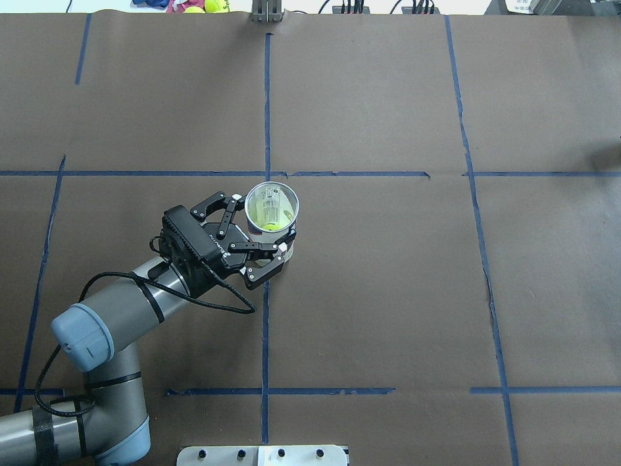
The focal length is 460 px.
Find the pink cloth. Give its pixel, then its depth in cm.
(181, 1), 115.8 cm
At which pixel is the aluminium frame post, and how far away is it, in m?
(266, 6), 0.992 m
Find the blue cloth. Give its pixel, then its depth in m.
(155, 0), 1.177 m
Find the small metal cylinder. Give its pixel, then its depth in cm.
(545, 2), 107.2 cm
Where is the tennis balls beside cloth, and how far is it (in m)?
(214, 2), 1.113 m
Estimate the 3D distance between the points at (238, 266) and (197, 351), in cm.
24.1
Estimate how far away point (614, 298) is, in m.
0.816
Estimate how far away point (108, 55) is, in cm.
98.6
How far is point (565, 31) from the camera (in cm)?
102.7
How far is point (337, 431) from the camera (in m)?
0.736
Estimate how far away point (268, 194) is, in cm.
69.6
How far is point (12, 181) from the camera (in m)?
0.889
